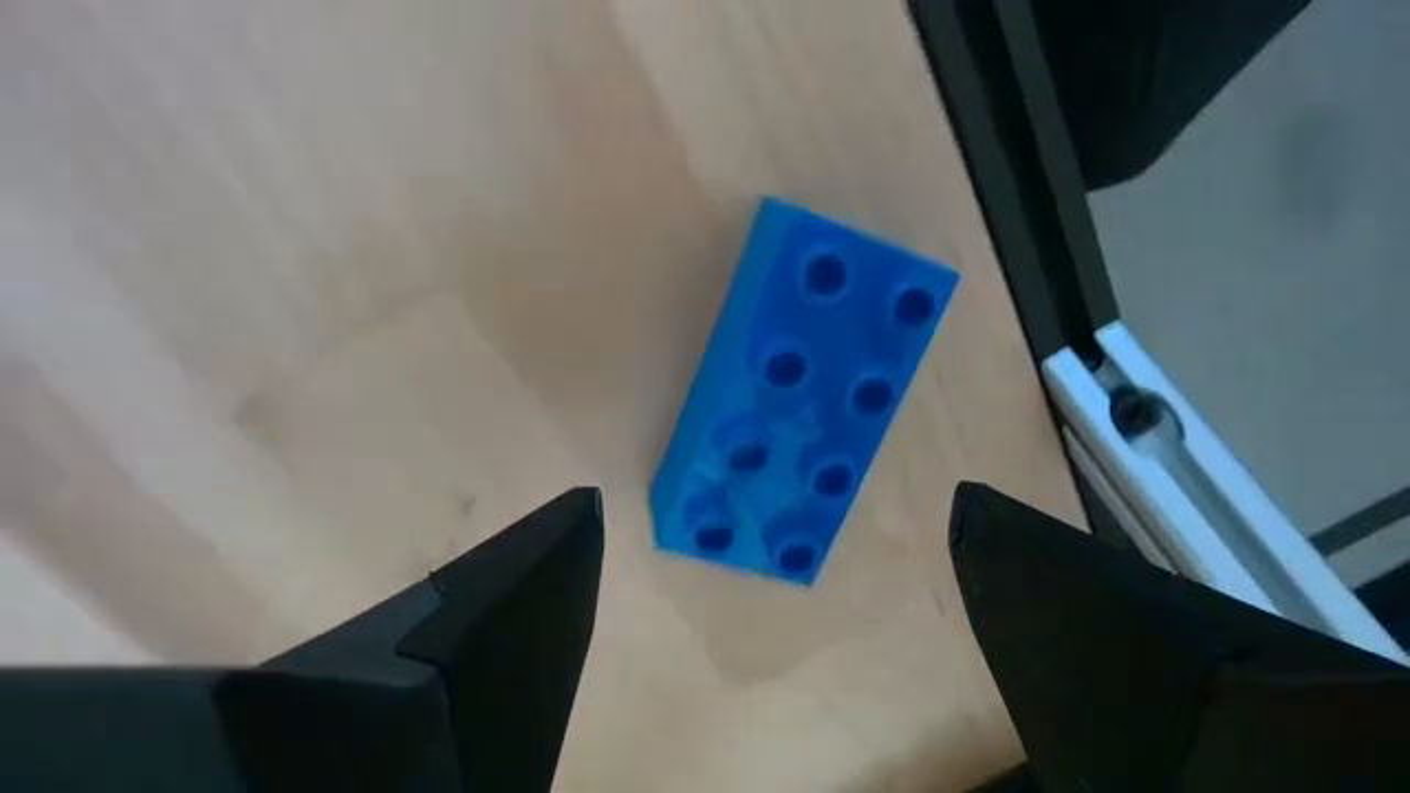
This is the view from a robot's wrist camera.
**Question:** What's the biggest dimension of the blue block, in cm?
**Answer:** 6.6

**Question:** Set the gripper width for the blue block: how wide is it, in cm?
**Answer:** 3.6

